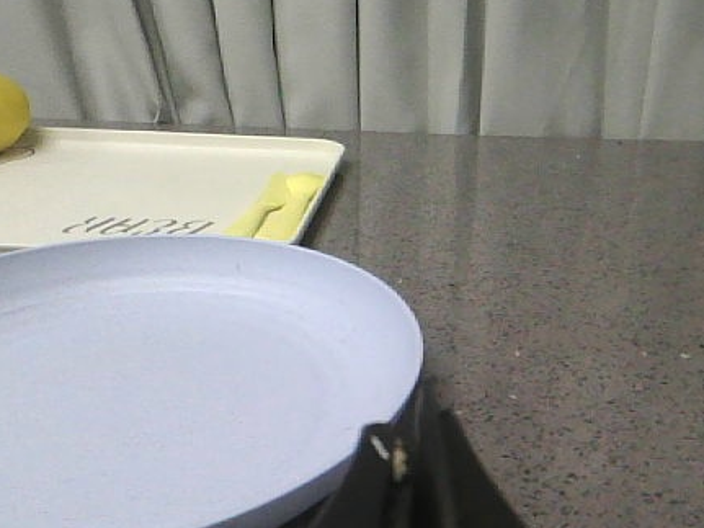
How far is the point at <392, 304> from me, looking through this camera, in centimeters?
33.2 cm
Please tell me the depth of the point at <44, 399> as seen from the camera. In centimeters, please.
32.2 cm
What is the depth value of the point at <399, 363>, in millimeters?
300 mm
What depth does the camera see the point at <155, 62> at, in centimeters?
75.9 cm
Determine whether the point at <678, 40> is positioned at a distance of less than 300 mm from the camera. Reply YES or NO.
NO
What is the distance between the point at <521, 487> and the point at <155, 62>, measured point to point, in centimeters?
60.6 cm
